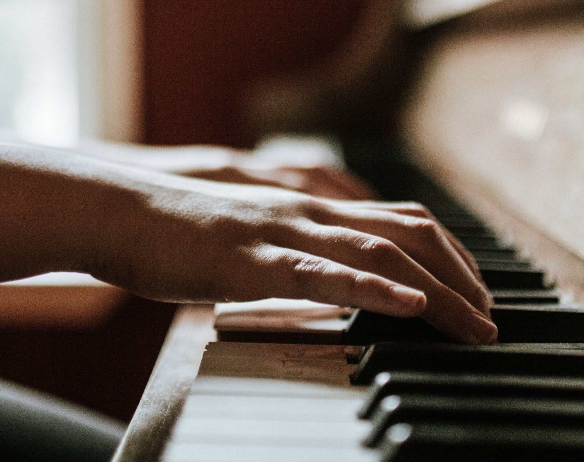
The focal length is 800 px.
For the black piano key at x=525, y=297 versus the white piano key at x=272, y=432, closer to the camera is the white piano key.
